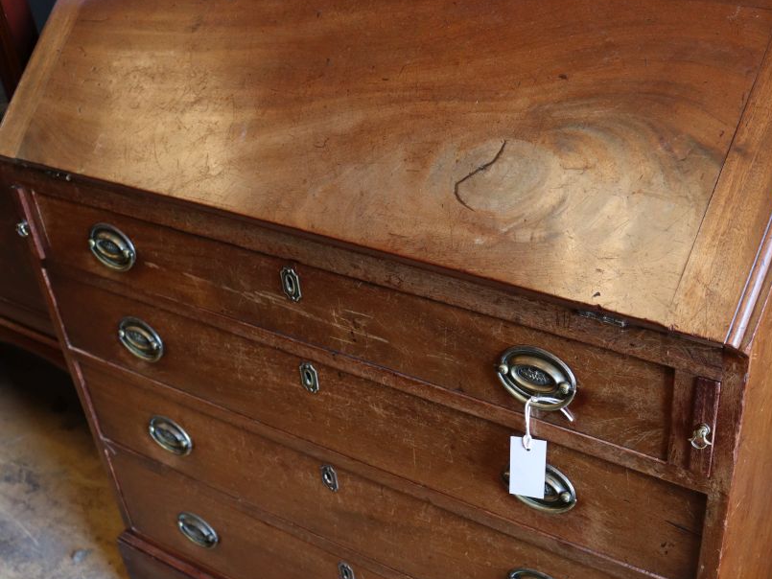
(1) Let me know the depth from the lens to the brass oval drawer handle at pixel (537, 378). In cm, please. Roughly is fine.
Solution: about 158 centimeters
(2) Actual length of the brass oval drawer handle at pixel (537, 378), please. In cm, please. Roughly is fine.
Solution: about 8 centimeters
